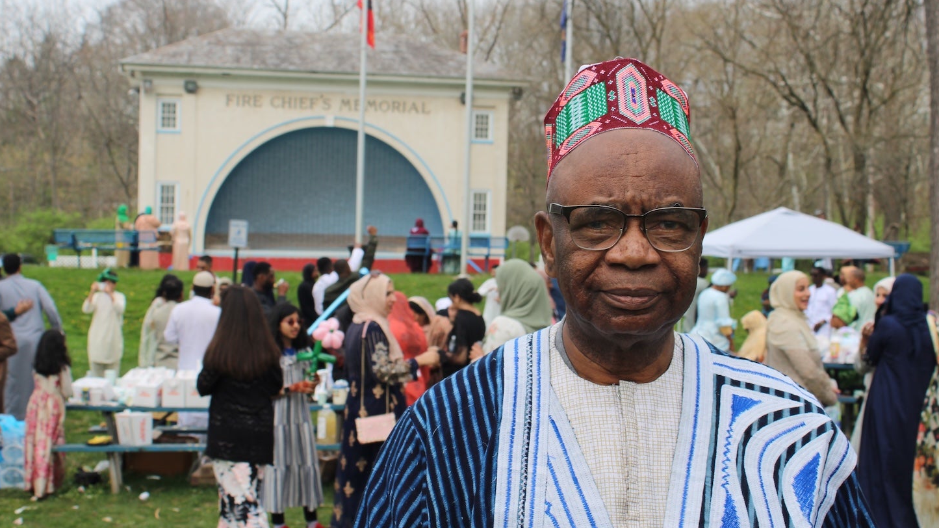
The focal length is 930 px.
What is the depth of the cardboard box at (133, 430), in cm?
788.7
